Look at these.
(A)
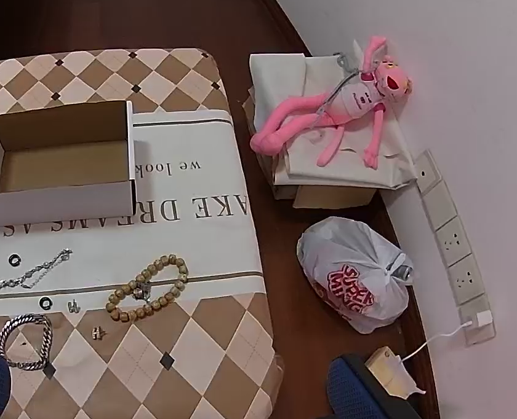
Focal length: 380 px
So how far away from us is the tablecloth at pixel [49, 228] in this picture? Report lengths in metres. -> Around 0.380m.
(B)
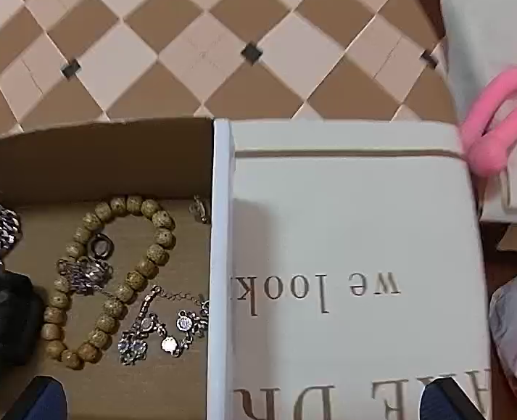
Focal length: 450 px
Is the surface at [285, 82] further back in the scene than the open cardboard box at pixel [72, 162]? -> Yes.
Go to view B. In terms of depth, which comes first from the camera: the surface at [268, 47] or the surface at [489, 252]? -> The surface at [268, 47].
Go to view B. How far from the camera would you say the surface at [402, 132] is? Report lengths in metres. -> Around 0.254m.
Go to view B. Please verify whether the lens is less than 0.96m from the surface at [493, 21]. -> Yes.
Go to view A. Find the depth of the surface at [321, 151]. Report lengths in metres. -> Around 0.899m.
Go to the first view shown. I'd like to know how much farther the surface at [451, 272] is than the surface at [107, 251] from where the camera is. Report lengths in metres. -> Around 0.394m.
